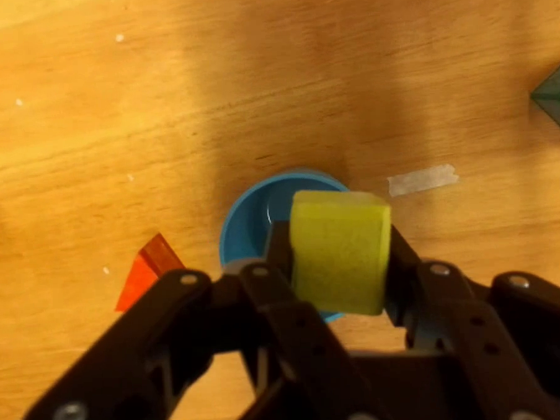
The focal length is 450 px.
### Is the gap between the camera and the yellow block at pixel column 340, row 258 smaller than 0.3 m? Write 1 for yes and 0 for no.
1

### is the spot at column 323, row 72 behind the spot at column 286, row 360 depth-wise
Write 1 for yes and 0 for no.
1

### Looking at this photo, is the spot at column 371, row 87 or the spot at column 98, row 244 farther from where the picture was taken?
the spot at column 98, row 244

